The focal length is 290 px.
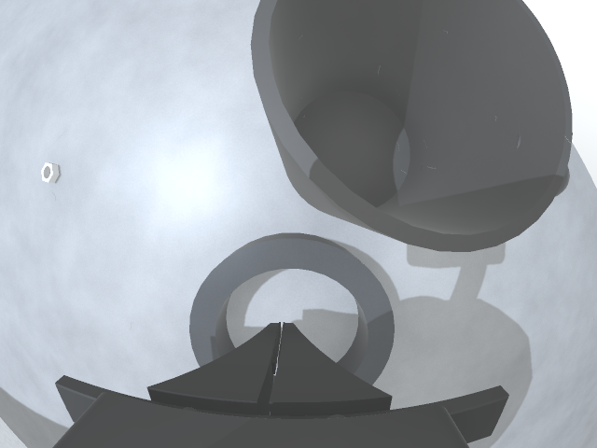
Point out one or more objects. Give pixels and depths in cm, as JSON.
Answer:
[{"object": "mug", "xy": [417, 114], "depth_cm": 12.2}, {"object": "nut", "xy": [48, 173], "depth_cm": 14.5}]

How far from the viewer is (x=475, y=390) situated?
0.161m

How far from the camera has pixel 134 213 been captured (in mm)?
150

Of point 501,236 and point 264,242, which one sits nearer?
point 501,236

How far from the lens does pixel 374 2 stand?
2.56 inches

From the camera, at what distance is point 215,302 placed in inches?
5.09

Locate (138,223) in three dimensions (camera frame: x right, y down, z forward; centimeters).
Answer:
(-9.4, 0.0, 15.0)

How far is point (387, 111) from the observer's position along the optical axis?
5.62 inches

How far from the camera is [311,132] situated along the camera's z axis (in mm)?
143

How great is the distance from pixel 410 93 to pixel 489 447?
304 mm

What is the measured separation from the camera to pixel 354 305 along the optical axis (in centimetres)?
15.4

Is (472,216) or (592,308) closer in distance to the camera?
(472,216)

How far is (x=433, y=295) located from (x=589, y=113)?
500 millimetres

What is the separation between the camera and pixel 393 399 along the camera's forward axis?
6.30 inches

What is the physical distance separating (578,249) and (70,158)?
390 mm

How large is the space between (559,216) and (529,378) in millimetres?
138

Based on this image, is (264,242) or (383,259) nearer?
(264,242)

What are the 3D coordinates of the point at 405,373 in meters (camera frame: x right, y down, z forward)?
(0.069, 0.097, 0.158)
